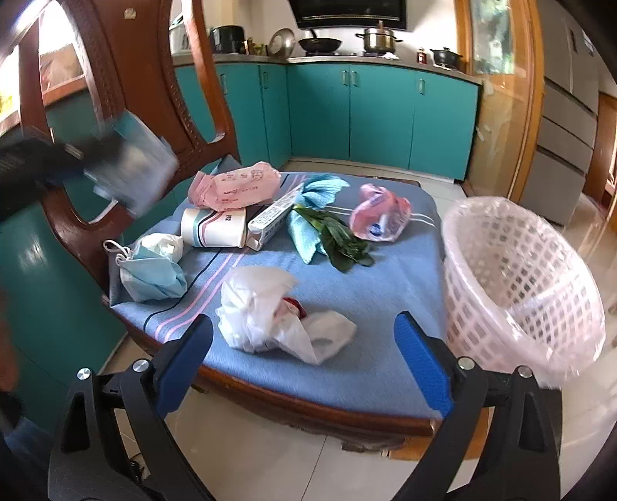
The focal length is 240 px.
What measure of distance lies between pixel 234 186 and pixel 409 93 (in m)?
1.39

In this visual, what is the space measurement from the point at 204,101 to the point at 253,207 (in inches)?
27.27

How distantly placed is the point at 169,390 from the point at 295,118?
1.69 metres

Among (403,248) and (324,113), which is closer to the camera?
(403,248)

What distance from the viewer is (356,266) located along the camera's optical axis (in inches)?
10.02

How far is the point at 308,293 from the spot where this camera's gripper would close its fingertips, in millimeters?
104

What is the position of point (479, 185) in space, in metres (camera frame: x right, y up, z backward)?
(1.034, 0.380, -1.089)

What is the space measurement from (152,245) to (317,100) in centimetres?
147.6

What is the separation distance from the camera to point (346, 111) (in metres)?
1.33

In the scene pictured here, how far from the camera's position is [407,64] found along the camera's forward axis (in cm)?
98.5

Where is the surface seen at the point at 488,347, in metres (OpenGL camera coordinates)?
(0.171, -0.091, -0.159)

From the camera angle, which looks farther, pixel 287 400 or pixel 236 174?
pixel 236 174

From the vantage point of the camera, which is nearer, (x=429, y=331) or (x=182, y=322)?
(x=429, y=331)

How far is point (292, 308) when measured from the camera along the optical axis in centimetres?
16.1

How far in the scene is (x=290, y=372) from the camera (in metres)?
0.16

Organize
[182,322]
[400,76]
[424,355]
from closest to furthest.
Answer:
[424,355], [182,322], [400,76]

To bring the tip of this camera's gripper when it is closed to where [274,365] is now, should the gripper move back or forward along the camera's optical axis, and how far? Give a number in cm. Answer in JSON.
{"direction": "forward", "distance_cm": 3.9}

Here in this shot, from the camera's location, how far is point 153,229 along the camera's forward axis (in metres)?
0.35

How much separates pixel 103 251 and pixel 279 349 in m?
0.26

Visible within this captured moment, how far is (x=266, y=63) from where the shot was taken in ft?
3.33

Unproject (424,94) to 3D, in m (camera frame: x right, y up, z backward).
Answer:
(0.729, 0.948, -1.082)

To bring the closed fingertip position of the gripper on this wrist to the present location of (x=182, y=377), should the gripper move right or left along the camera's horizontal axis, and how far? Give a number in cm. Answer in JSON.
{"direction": "left", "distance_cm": 4.8}

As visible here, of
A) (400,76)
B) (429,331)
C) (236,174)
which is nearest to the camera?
(429,331)

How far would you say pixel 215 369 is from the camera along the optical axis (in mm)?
170

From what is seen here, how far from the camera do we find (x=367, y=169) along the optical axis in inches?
59.91

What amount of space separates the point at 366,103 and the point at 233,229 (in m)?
1.40

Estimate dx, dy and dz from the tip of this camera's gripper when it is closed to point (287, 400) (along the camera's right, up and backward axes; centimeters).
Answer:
(-1.5, -7.8, -2.5)
